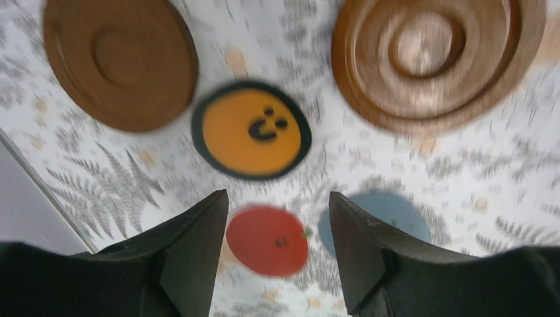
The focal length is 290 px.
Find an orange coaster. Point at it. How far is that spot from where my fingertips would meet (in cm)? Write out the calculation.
Where the fingertips would meet: at (277, 197), depth ≈ 14.9 cm
Orange coaster: at (251, 131), depth ≈ 21.2 cm
Forward = object depth - fingertip depth = 21.2 - 14.9 = 6.3 cm
Right of the fingertips ≈ -2.0 cm
Down from the fingertips ≈ -4.1 cm
Straight-line distance = √(forward² + right² + down²) = √(6.3² + (-2.0)² + (-4.1)²) = 7.8 cm
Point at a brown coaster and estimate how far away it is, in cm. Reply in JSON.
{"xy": [119, 45], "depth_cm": 19.3}
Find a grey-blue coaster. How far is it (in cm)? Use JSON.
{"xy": [385, 205], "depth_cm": 22.2}
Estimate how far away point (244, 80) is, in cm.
19.6
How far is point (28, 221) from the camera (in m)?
0.335
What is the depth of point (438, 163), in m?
0.200
